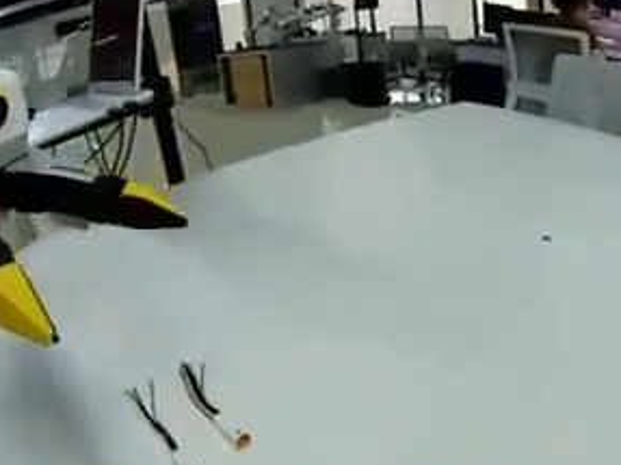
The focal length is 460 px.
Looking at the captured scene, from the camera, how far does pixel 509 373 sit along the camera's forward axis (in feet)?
0.926

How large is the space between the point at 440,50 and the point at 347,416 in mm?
5595

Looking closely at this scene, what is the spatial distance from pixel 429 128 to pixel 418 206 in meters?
0.408

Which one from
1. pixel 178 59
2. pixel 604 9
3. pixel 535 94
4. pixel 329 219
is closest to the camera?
pixel 329 219

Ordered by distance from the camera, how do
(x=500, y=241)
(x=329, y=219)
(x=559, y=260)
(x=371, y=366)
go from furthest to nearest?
1. (x=329, y=219)
2. (x=500, y=241)
3. (x=559, y=260)
4. (x=371, y=366)

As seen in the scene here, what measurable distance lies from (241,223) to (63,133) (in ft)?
0.952

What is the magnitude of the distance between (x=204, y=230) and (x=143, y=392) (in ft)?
0.875

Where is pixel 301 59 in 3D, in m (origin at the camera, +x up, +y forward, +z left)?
(2.032, 5.083, 0.072)

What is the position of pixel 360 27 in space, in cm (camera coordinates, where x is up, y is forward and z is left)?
(261.7, 536.7, -66.0)

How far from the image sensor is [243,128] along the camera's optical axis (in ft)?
14.456

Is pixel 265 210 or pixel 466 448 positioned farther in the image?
pixel 265 210

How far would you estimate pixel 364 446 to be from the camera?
24.1 centimetres

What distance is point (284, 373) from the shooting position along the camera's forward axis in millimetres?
304

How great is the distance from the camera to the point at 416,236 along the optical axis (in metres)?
0.472

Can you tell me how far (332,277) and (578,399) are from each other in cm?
23.7

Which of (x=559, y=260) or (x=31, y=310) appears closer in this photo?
(x=31, y=310)

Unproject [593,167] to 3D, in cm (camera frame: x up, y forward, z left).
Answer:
(12.1, 65.3, -47.2)

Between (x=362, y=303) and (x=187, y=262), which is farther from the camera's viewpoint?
(x=187, y=262)

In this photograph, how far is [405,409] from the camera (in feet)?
0.866

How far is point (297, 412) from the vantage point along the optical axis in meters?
0.271

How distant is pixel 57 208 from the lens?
262 mm

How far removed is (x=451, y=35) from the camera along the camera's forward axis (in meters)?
5.260

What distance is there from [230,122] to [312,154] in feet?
13.794
